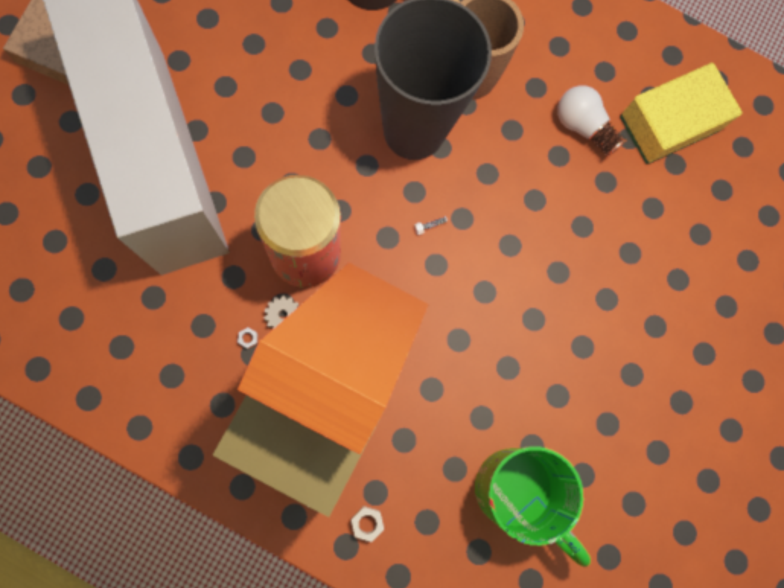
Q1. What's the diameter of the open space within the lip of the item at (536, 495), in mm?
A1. 72 millimetres.

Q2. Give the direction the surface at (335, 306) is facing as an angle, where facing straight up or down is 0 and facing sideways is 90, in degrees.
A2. 61 degrees.

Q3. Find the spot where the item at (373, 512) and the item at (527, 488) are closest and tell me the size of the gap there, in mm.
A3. 88 millimetres.

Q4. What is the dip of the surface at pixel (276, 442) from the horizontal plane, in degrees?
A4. 0 degrees.

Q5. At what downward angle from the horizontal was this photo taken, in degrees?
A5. 78 degrees.

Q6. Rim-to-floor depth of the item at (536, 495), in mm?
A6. 70 millimetres.

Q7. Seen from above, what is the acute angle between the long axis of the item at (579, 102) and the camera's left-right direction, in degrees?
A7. 50 degrees.

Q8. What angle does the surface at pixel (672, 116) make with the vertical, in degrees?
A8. 90 degrees.

